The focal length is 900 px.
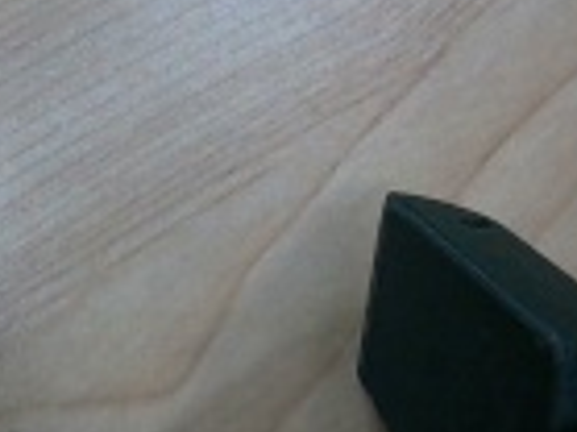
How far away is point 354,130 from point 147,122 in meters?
0.027

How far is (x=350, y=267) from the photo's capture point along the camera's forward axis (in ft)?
0.385

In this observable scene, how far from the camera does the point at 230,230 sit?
4.52 inches

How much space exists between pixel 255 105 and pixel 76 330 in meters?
0.038

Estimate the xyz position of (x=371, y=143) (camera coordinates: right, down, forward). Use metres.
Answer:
(0.010, -0.009, 0.123)

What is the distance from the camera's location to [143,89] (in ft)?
0.386

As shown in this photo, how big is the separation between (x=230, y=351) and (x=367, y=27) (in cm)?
4.8

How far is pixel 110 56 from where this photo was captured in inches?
4.65

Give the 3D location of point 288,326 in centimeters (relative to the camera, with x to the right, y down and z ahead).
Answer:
(0.0, 1.3, 11.3)

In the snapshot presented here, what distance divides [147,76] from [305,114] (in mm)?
21

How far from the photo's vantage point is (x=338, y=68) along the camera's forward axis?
0.411 ft

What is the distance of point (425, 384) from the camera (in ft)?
0.294

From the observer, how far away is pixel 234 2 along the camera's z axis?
125 mm

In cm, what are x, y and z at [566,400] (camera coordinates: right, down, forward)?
(2.0, 1.4, 7.4)

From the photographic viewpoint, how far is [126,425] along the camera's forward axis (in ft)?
0.343

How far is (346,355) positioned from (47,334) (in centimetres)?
3.6

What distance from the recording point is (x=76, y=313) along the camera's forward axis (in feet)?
0.351
